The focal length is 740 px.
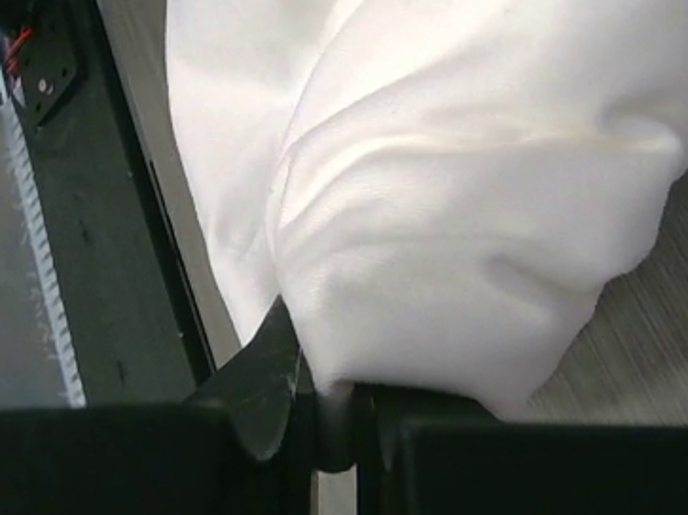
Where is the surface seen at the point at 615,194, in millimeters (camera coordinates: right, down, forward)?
(34, -8, 91)

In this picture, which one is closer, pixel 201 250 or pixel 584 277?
pixel 584 277

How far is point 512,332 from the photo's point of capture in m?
0.09

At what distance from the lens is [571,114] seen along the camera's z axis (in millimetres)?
91

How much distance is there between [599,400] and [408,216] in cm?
19.5

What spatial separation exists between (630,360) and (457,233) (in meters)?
0.19

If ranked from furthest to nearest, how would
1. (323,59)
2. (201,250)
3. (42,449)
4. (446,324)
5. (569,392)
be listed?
1. (201,250)
2. (569,392)
3. (323,59)
4. (446,324)
5. (42,449)

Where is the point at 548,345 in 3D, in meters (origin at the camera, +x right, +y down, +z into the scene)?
(0.026, 0.011, 0.093)

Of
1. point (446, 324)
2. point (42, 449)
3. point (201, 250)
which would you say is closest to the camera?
point (42, 449)

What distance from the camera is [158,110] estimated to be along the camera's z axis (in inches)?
17.13

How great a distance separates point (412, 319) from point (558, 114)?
0.03 m

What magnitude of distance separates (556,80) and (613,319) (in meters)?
0.18

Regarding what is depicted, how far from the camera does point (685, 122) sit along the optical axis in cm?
9.5

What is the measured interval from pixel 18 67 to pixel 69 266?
15.9 cm

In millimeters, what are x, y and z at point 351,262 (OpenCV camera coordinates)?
(1, 0, 91)

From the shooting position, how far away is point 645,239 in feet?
0.31

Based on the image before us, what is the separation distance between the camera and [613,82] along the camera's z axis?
0.09 m

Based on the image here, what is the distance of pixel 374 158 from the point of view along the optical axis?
0.314ft

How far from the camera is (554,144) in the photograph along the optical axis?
92mm

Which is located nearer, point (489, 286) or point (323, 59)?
point (489, 286)

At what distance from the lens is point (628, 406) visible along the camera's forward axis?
25.3cm

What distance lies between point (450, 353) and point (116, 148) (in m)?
0.41
